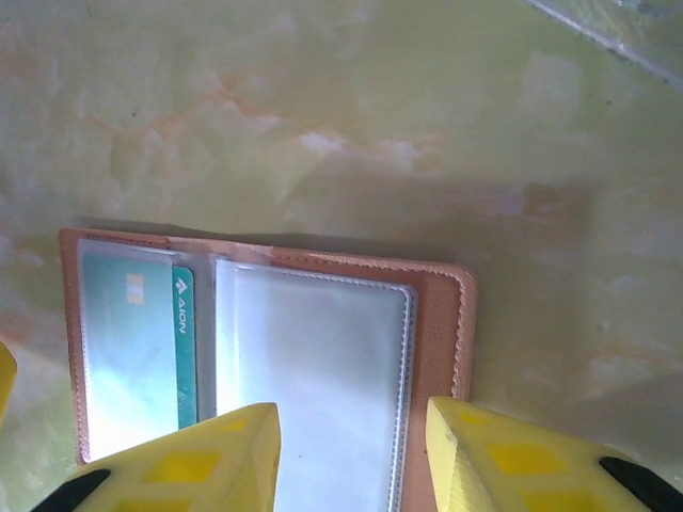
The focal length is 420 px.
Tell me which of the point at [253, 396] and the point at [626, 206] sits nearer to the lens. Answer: The point at [626, 206].
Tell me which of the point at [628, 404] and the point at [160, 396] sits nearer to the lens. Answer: The point at [628, 404].
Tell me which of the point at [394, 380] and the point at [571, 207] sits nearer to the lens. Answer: The point at [571, 207].
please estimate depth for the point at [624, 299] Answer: 9.3 cm.
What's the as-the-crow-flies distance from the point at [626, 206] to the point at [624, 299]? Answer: 2.1 cm.
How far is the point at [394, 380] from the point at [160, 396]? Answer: 9.6 cm.
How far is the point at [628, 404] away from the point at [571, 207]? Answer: 4.8 cm.
